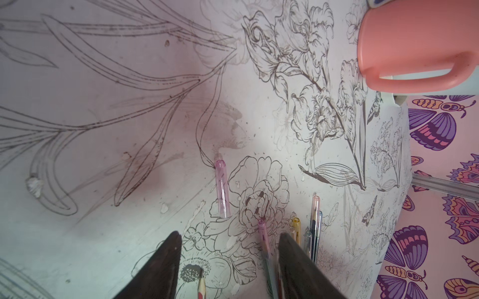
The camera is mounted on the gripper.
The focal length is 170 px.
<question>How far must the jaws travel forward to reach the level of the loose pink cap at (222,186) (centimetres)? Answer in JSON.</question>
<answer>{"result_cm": 5.5}</answer>
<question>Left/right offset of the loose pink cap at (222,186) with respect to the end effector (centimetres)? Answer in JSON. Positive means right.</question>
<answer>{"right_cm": -0.8}</answer>
